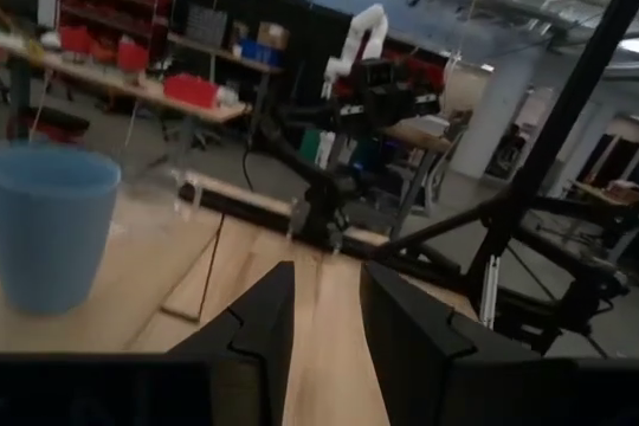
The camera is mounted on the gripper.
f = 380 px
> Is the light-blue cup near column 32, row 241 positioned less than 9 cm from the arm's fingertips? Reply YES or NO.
NO
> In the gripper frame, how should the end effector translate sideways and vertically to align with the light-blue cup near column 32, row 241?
17.5 cm to the left; 4.0 cm down
